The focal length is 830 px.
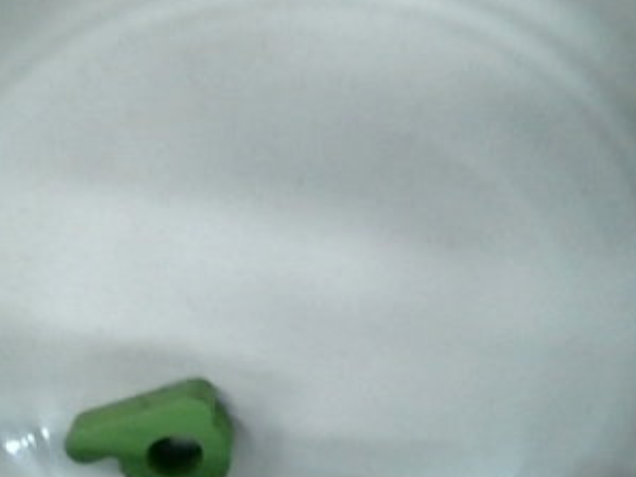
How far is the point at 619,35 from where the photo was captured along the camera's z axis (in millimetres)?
142

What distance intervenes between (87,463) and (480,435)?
0.280ft

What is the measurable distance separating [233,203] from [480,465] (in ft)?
0.272

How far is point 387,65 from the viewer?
5.99 inches

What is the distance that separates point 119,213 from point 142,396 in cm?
4.1

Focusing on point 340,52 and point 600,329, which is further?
point 600,329

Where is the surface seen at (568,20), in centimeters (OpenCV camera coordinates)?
(4.2, -3.7, 14.3)

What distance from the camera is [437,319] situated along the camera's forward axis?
0.573ft

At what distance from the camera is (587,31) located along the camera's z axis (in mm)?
144

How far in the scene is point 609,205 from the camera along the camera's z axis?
6.55 inches

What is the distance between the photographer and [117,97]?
0.486ft

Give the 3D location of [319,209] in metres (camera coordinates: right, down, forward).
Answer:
(0.000, -0.006, 0.163)

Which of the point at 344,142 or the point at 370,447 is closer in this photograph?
the point at 344,142

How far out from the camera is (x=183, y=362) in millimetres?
173

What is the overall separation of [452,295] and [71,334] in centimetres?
7.8

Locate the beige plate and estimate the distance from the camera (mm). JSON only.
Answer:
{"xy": [304, 119], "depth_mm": 155}

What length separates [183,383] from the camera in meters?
0.174

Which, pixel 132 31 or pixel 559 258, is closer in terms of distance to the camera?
pixel 132 31
